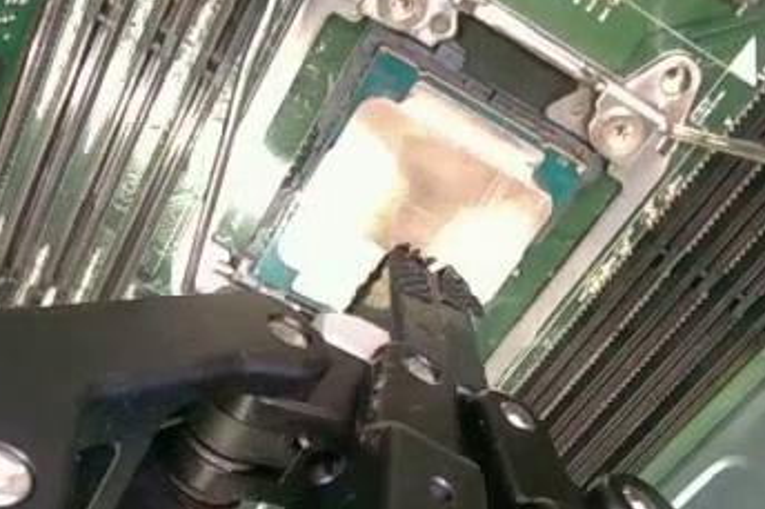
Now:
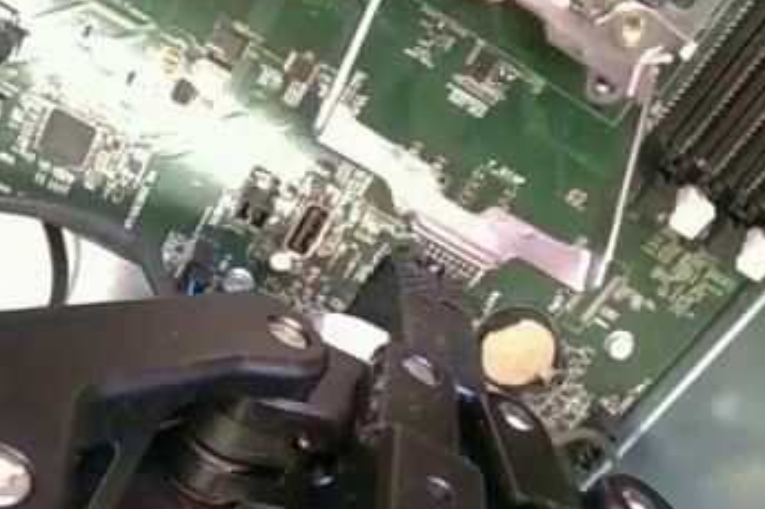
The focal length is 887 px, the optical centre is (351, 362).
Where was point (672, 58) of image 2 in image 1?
hidden
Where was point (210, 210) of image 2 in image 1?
out of view
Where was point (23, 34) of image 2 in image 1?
out of view
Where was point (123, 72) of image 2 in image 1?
out of view
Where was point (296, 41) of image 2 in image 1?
hidden
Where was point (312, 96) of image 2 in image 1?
hidden
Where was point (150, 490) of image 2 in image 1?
on the gripper
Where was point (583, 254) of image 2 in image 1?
out of view
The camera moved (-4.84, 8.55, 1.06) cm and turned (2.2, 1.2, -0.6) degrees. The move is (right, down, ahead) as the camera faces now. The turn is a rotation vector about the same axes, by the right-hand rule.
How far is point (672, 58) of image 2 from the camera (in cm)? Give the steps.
In image 1: hidden, so can't triangulate
Depth ≈ 19.0 cm
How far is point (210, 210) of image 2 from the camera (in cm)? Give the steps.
In image 1: out of view, so can't triangulate
Depth ≈ 21.4 cm
